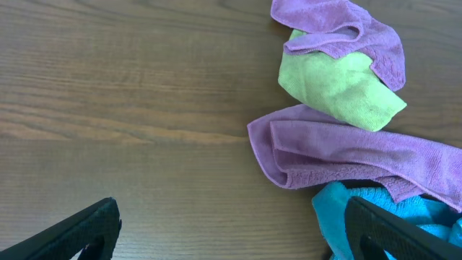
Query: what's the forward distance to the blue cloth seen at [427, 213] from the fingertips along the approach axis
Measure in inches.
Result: Around 6.0 inches
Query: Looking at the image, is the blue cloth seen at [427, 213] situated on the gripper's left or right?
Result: Right
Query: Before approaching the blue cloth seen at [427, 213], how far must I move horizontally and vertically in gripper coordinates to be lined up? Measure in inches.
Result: 9.8 inches right, 5.8 inches down
